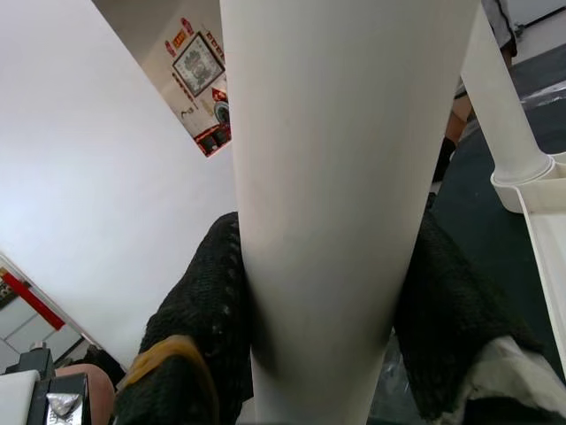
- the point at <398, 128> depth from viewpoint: 2.1 in
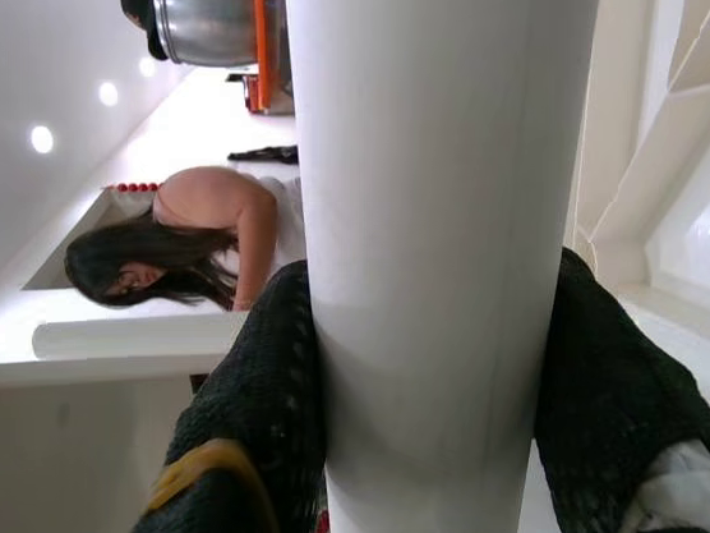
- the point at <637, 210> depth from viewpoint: 10.8 in
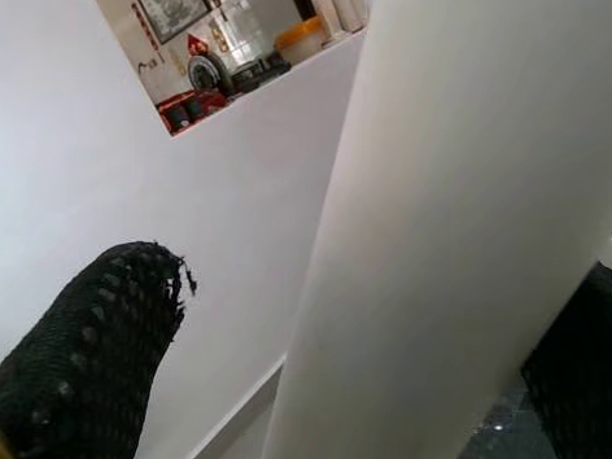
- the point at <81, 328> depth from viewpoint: 2.5 in
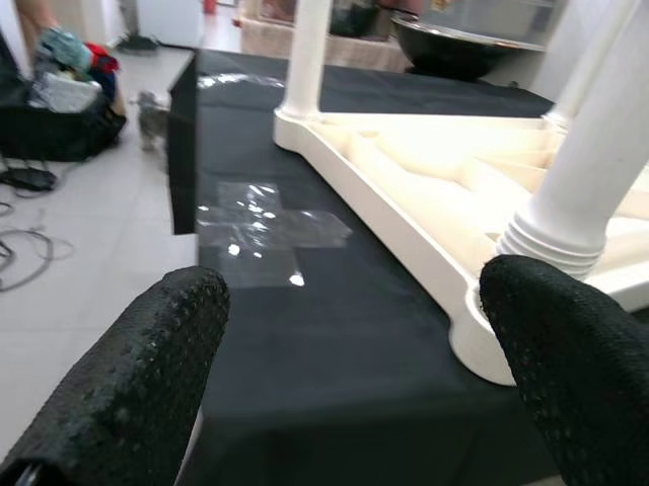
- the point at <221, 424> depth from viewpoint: 7.7 in
